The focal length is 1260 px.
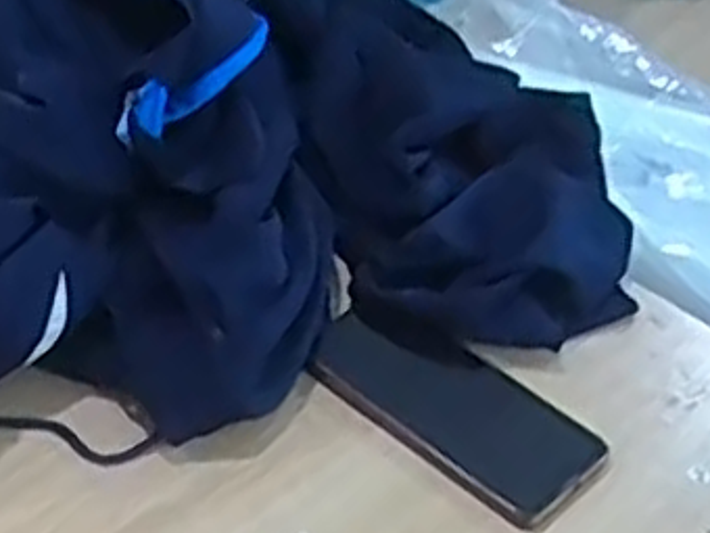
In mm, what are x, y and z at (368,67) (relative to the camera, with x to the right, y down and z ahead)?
(8, -129, 825)

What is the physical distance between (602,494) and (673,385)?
0.350 feet

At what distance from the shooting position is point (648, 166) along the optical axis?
0.89 m

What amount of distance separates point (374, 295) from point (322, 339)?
44mm

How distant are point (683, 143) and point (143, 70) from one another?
400mm

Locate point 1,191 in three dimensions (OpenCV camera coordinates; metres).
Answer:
(-0.183, -0.039, 0.636)

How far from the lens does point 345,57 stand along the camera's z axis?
0.82 meters

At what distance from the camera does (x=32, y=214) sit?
0.64 metres

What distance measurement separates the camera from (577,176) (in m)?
0.79

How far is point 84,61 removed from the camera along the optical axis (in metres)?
0.69

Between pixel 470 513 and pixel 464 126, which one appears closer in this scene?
pixel 470 513

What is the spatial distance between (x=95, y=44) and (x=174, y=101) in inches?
2.25

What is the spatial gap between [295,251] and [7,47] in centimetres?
20.1

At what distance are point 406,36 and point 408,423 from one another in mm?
304

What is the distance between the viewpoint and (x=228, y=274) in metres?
0.66

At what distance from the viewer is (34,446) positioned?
2.111ft

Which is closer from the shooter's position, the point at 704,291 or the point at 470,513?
the point at 470,513

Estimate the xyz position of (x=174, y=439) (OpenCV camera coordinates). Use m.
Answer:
(-0.094, 0.090, 0.649)

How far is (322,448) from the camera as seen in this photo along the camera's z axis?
67.7 centimetres

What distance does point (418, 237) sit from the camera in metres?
0.74
